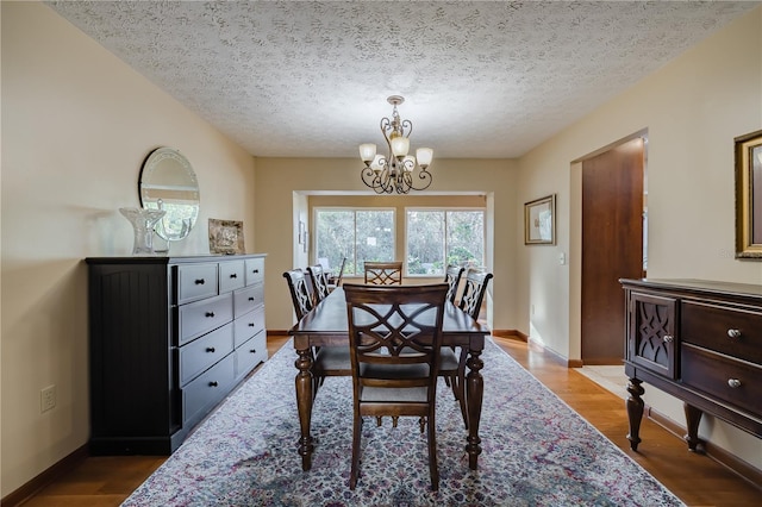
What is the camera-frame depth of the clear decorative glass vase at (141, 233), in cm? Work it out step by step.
Edge pixels: (141, 208), (141, 255)
Real span across the view ≈ 30.2 cm
Span in the image = 255 - 208 = 47 px
Focal length ≈ 360 px
Depth = focal length * real span / span in the image = 360 * 30.2 / 47 = 231.3 cm
